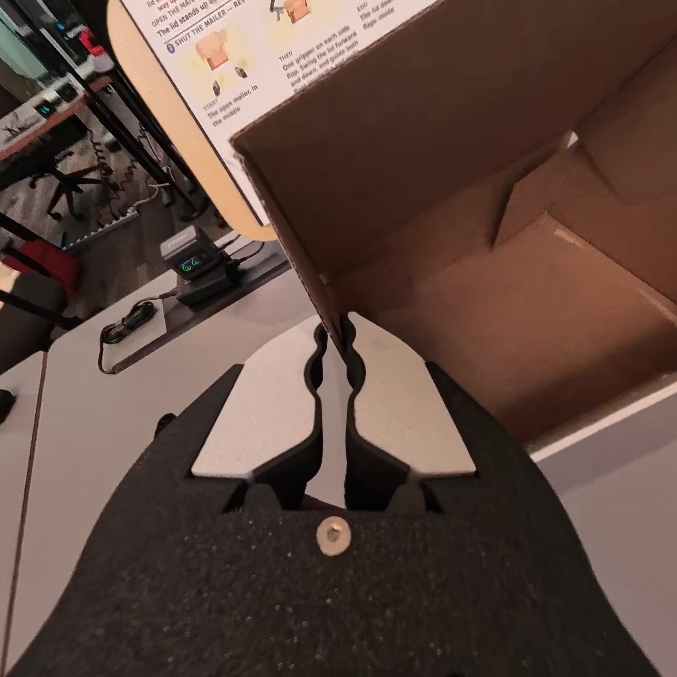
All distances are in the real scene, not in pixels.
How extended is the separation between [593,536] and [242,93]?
51.4 cm

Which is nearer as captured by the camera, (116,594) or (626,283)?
(116,594)

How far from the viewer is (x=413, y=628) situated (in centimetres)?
4.0

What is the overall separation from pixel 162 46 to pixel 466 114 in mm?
284

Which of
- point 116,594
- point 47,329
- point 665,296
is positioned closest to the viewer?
point 116,594

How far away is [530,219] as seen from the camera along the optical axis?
0.357 meters

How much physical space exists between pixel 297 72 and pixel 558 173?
0.961ft

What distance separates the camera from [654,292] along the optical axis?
11.79 inches

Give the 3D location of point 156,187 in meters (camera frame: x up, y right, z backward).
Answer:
(1.188, -1.436, -2.239)

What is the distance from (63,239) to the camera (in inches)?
90.80

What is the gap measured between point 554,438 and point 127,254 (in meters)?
2.459

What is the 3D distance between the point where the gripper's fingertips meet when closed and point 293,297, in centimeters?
31.9

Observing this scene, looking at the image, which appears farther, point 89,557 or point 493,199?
point 493,199

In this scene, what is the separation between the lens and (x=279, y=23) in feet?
0.875

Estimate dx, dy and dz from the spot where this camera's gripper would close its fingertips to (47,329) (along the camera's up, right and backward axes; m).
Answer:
(0.028, -1.210, -1.040)

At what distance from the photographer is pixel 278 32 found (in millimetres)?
269

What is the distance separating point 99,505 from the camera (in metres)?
0.393

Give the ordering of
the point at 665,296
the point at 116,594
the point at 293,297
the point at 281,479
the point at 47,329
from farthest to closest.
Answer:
the point at 47,329, the point at 293,297, the point at 665,296, the point at 281,479, the point at 116,594

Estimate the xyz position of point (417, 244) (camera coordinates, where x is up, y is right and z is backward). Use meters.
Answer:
(0.107, 0.090, -0.324)

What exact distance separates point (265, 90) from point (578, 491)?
0.480 m

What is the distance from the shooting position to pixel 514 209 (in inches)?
12.69

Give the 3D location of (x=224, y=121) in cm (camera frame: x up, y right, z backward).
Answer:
(22.1, -11.6, -28.9)

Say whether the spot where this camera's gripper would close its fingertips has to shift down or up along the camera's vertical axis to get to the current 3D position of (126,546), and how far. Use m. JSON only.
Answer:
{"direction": "down", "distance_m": 0.047}

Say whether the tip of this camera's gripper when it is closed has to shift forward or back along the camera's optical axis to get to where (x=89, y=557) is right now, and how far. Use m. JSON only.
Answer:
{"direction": "back", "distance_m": 0.094}

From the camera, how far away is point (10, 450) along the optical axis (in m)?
0.501

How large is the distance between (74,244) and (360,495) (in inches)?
114.33
